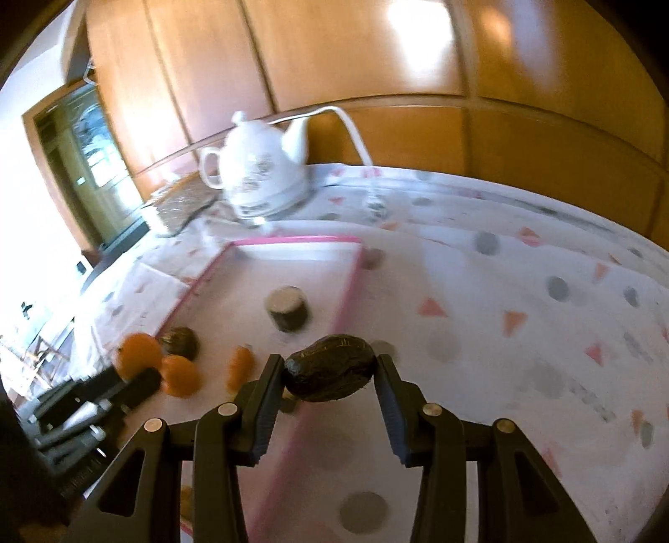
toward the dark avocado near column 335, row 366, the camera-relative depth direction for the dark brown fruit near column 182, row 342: closer
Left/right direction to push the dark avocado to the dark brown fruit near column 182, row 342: left.
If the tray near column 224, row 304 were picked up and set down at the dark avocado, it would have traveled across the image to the right.
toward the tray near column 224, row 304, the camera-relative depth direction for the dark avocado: farther
